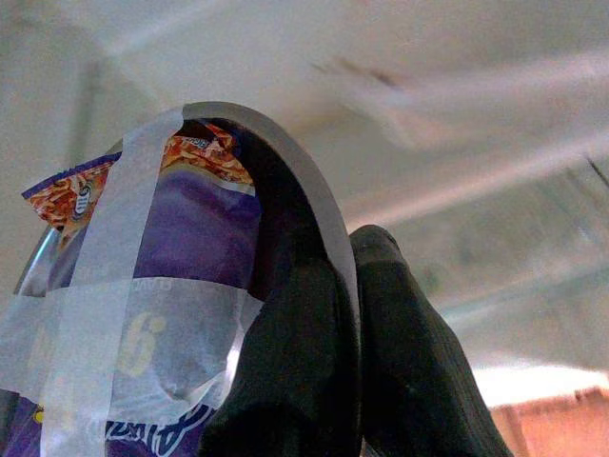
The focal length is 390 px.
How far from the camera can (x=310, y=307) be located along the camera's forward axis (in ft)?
0.21

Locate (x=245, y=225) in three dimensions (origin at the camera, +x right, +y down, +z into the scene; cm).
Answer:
(-1.6, 0.0, 10.9)

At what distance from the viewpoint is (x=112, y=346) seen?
9.0 cm

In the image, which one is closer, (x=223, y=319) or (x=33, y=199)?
(x=223, y=319)

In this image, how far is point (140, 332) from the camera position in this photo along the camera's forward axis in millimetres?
91

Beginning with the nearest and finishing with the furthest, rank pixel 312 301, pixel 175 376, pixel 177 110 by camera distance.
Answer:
pixel 312 301, pixel 175 376, pixel 177 110

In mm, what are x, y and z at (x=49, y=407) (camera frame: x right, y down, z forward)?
(-61, 43, 93)

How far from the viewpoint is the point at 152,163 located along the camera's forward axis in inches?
4.57

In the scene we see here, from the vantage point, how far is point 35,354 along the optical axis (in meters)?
0.11

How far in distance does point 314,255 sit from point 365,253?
1.1 cm

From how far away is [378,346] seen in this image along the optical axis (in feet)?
0.20

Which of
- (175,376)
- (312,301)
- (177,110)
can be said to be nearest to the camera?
(312,301)

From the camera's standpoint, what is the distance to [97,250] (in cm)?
10.5

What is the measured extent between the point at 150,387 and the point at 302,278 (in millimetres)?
46

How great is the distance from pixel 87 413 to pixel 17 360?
0.06m

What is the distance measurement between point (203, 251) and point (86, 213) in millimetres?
50

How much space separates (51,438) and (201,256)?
53 millimetres

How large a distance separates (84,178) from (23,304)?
5.4 cm

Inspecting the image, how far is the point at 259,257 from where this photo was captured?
0.348ft

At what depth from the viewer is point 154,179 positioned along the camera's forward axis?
11.2 cm

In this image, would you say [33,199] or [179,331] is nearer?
[179,331]

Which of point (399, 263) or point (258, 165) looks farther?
point (258, 165)

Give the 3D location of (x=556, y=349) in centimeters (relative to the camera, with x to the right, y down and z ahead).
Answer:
(28.1, 13.7, 43.0)
